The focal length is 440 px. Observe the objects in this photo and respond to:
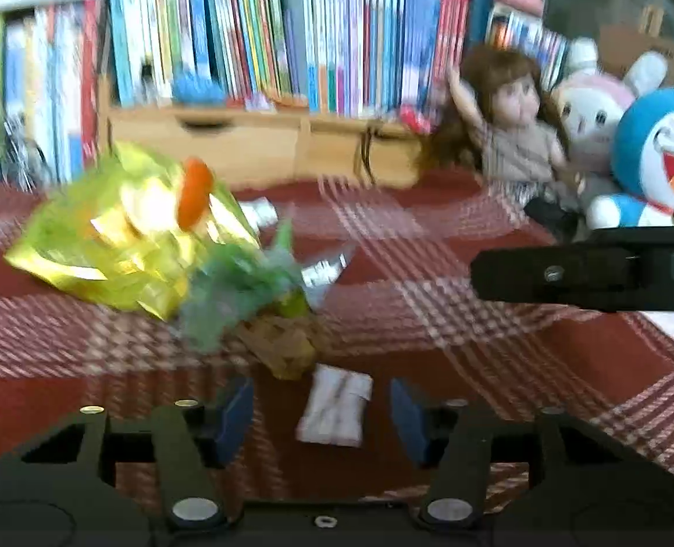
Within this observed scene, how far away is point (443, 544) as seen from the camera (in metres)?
0.051

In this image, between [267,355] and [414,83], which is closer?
[267,355]

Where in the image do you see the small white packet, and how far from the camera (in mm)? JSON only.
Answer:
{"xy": [335, 411], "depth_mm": 184}

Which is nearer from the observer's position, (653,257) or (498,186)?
(653,257)

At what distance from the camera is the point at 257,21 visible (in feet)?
1.606

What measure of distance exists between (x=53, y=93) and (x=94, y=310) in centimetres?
35.3

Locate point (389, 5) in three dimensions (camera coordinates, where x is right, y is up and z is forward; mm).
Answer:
(74, 363, 505)

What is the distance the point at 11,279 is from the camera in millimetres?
234

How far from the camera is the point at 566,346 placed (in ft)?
0.890

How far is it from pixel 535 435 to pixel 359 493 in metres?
0.096

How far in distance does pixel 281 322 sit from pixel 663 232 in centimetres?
18.6

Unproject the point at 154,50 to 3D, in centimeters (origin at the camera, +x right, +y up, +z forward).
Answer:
(-22.3, 27.7, 45.2)

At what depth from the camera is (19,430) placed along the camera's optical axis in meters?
0.143

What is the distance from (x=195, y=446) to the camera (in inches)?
3.03

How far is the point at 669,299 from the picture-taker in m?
0.087

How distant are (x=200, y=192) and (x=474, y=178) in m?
0.381

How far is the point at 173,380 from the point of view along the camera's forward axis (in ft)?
0.639

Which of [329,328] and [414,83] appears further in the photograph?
[414,83]
